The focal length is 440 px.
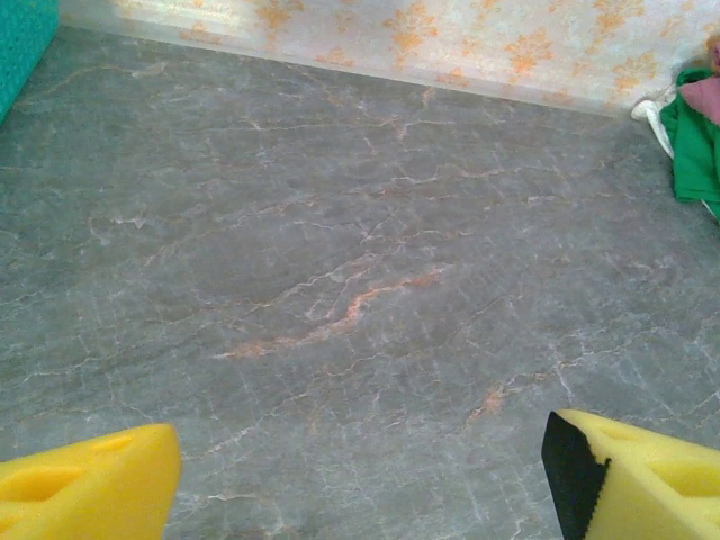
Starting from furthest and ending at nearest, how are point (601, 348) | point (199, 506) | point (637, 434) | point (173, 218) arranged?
1. point (601, 348)
2. point (173, 218)
3. point (199, 506)
4. point (637, 434)

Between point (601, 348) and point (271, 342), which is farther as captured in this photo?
point (601, 348)

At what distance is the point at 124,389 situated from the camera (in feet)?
0.823

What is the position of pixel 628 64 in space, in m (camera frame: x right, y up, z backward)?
(0.324, 0.244, -0.518)

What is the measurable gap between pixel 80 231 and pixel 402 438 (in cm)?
25.2

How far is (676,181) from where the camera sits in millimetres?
473

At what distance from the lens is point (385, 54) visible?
0.487 meters

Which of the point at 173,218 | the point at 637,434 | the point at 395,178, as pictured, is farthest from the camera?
the point at 395,178

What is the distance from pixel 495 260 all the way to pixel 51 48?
42.3cm

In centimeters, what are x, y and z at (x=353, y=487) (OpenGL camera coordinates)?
(0.0, -12.3, -25.0)

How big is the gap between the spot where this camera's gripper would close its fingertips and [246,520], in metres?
0.177

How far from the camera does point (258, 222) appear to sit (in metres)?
0.333

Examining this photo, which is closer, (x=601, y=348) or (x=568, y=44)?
(x=601, y=348)

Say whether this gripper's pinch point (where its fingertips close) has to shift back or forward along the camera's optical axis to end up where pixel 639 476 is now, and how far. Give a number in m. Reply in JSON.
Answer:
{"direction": "back", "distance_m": 0.030}

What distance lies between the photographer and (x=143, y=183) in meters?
0.328

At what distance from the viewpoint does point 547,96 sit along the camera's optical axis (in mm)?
524

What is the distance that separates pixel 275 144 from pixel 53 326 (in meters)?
0.216

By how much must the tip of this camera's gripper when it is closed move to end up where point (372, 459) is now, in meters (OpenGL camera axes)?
(0.010, -0.077, -0.167)

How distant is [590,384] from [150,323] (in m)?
0.308

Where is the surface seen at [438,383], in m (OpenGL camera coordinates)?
(0.056, -0.075, -0.296)

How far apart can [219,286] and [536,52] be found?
1.446 ft

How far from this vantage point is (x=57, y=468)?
0.236 feet

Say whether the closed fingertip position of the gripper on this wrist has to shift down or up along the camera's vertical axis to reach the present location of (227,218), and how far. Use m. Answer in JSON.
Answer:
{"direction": "up", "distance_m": 0.074}

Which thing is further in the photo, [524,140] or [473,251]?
[524,140]

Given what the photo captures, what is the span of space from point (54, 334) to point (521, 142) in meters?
0.442

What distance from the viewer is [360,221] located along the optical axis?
356 mm

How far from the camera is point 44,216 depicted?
296 mm
